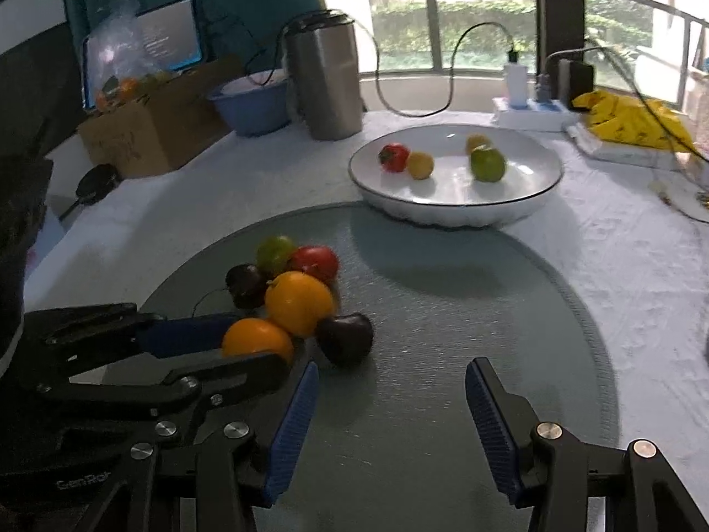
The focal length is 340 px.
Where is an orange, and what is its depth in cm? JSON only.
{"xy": [299, 299], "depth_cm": 16.3}
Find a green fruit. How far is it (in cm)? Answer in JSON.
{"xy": [488, 165], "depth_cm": 25.5}
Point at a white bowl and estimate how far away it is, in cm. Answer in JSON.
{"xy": [534, 165], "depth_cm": 27.1}
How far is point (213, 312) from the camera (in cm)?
20.4
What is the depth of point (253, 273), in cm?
19.4
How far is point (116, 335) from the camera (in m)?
0.124
